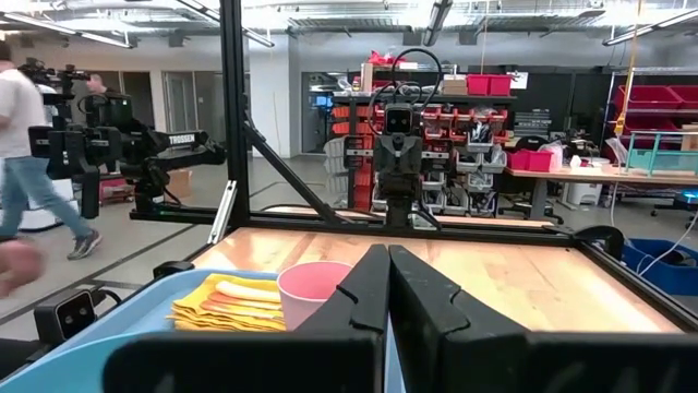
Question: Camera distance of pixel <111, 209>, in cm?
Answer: Pixel <111, 209> sits about 382.2 cm away.

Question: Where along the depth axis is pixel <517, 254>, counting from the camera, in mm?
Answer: Roughly 678 mm from the viewpoint.

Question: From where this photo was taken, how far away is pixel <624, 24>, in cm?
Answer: Roughly 433.6 cm.

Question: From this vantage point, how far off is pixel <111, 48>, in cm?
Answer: About 487.3 cm.

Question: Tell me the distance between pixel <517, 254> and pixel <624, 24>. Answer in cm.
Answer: Close to 529.1 cm.

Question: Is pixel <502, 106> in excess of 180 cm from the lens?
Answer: Yes

